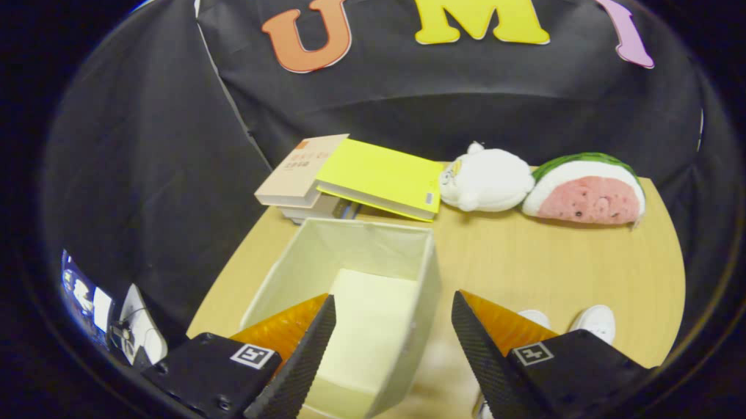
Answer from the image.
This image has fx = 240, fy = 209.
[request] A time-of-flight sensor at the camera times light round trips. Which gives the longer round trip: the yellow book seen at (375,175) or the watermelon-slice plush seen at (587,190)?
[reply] the yellow book
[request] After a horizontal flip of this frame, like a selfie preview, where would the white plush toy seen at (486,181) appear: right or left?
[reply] left
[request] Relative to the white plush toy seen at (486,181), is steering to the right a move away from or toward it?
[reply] toward
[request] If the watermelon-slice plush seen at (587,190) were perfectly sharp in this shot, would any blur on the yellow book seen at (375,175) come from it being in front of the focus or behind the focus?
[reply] behind the focus
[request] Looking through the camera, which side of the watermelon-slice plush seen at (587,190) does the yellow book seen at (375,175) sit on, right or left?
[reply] left
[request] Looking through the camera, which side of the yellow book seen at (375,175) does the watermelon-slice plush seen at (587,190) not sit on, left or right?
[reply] left
